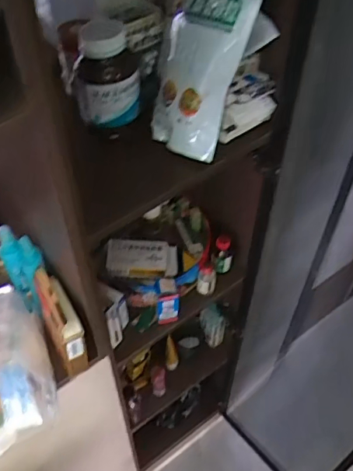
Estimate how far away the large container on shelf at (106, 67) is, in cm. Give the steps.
Edge pixels: (106, 18), (105, 128)
True size: about 16.4 cm
Apparent size = sqrt((106 - 105)^2 + (128 - 18)^2) = 110 px
Focal length: about 470 px
Depth = focal length * true size / apparent size = 470 * 16.4 / 110 = 70.1 cm
